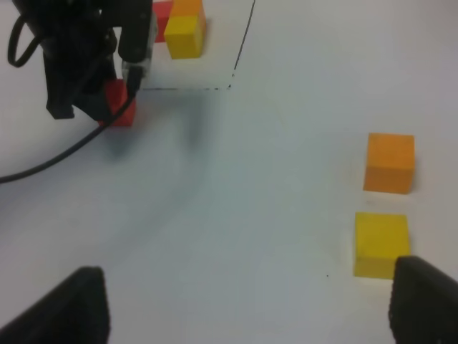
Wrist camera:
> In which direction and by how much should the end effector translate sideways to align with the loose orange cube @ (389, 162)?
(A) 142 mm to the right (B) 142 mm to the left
A
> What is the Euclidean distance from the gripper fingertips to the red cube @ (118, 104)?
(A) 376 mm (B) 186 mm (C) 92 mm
A
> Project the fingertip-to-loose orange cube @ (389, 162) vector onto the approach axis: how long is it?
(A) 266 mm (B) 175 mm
A
